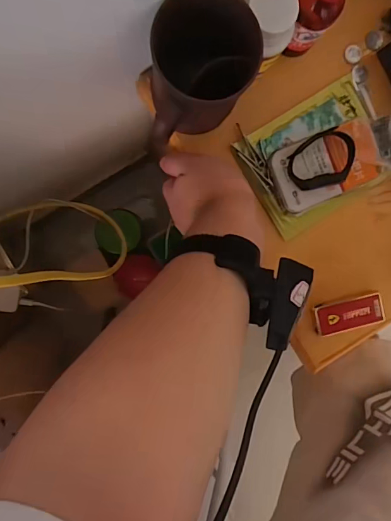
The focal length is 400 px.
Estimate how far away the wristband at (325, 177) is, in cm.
39.1
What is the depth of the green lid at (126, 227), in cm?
71.7
